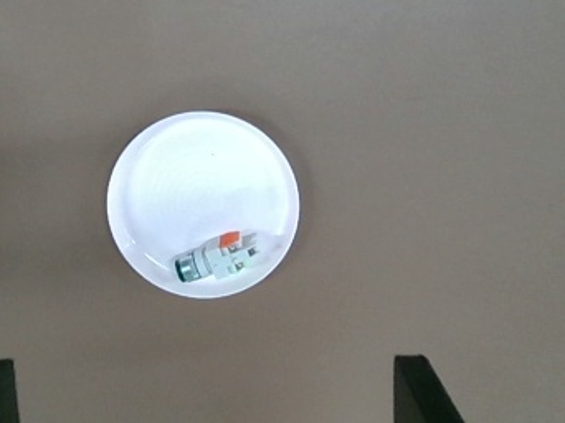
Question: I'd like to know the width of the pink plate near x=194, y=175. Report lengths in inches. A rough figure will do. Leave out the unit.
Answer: 7

